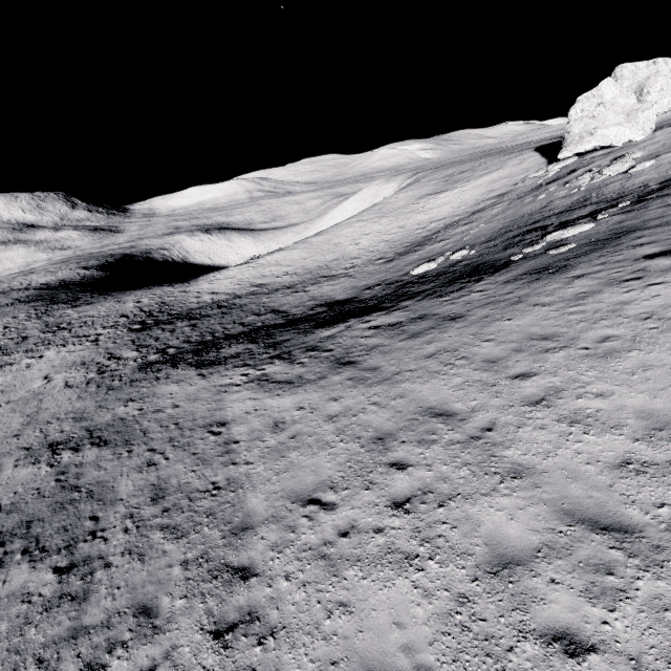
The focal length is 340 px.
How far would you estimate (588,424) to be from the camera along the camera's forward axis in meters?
7.24

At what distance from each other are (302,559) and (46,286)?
286 feet

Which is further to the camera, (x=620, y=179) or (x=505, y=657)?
(x=620, y=179)

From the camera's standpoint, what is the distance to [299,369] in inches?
614

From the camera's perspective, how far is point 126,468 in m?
12.7

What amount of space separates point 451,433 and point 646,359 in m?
4.91

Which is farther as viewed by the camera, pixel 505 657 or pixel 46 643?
pixel 46 643

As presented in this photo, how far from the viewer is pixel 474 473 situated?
7320mm

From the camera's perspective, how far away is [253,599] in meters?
6.77

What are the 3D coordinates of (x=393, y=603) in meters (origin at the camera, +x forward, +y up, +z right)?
(5.80, -4.63, 1.01)

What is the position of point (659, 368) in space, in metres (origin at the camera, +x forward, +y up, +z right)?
(7.66, -0.75, 7.41)

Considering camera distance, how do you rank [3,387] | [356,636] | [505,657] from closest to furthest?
[505,657] < [356,636] < [3,387]

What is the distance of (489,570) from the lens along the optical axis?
5684mm

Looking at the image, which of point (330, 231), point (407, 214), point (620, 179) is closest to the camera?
point (620, 179)

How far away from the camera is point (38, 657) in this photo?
7.16m

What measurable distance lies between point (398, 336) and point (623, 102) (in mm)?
37200

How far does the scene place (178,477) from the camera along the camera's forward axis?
36.6 ft

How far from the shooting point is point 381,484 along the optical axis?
799 cm

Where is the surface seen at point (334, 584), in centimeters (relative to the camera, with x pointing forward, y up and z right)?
(643, -477, -1)

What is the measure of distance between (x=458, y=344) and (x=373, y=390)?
346cm

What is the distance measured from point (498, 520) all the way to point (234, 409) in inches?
428

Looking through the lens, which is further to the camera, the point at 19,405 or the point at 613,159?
the point at 613,159

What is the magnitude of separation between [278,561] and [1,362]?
40.6 metres
